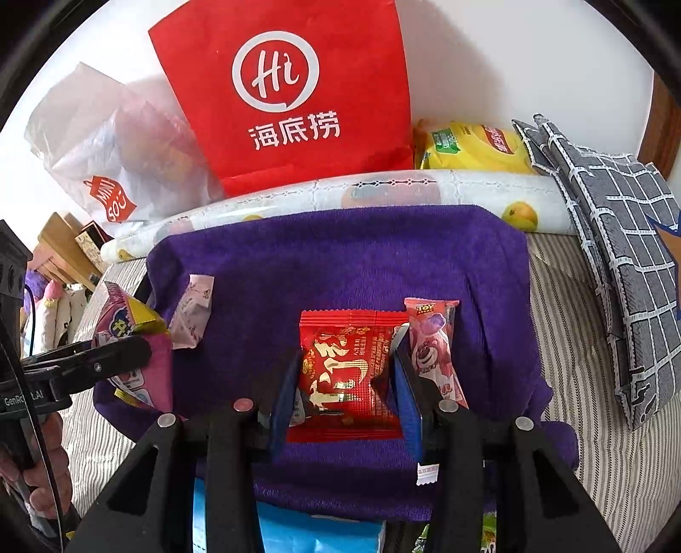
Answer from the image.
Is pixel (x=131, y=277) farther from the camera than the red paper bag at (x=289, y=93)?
Yes.

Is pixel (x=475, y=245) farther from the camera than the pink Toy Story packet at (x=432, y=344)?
Yes.

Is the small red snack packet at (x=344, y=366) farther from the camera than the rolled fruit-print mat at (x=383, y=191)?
No.

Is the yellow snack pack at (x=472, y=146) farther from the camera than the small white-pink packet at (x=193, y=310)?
Yes.

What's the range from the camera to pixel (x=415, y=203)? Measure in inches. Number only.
7.8

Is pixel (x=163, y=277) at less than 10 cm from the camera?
No.

